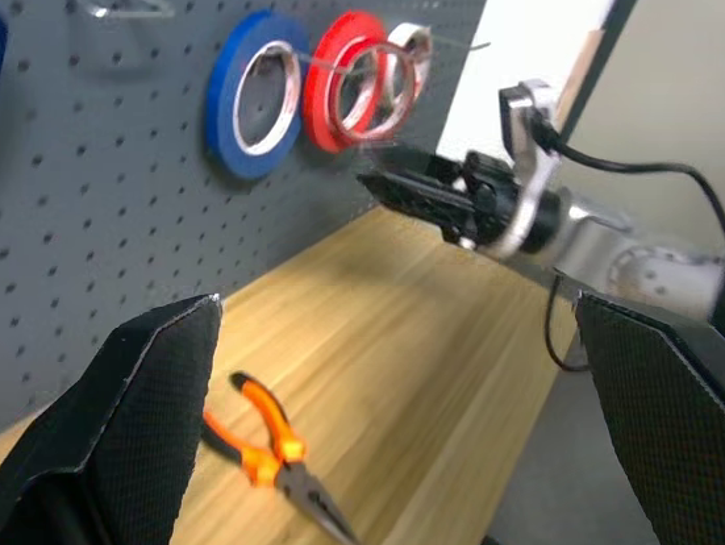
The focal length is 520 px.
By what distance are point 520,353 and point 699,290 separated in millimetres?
206

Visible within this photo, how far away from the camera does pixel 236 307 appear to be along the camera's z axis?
0.476 m

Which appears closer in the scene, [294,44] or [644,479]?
[644,479]

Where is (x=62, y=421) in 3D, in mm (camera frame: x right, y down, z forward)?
(-36, 18, 62)

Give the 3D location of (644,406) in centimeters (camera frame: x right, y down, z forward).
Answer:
(4.3, 2.1, 8.1)

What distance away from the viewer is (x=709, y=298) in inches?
13.75

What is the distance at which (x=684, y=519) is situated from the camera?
71mm

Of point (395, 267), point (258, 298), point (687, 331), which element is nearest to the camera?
point (687, 331)

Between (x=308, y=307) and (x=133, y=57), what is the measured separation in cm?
28.5

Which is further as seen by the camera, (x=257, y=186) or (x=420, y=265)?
(x=420, y=265)

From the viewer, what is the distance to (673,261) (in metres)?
0.364

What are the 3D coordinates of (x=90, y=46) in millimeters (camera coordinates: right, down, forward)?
(-132, -110, 244)

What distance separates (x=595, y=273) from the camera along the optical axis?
0.392 metres

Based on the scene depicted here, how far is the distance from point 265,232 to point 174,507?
0.412 metres

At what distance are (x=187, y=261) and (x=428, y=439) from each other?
23.8cm

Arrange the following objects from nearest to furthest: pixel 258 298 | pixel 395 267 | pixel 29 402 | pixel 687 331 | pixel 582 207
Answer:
pixel 687 331 < pixel 29 402 < pixel 582 207 < pixel 258 298 < pixel 395 267

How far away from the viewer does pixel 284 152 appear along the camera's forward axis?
0.405m

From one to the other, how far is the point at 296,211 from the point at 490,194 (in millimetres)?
204

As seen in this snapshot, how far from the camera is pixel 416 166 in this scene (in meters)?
0.408

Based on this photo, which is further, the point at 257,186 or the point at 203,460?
the point at 257,186

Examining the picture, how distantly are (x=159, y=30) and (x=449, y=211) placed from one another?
8.82 inches

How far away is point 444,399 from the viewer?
0.456 meters

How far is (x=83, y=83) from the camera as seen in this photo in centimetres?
25.2
